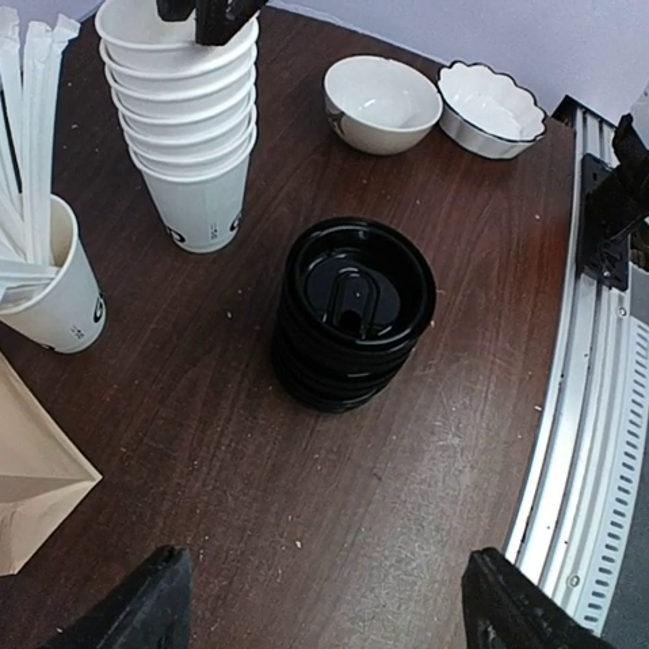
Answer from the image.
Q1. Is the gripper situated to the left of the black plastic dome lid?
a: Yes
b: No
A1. a

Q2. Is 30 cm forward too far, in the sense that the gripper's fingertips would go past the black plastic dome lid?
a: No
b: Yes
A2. b

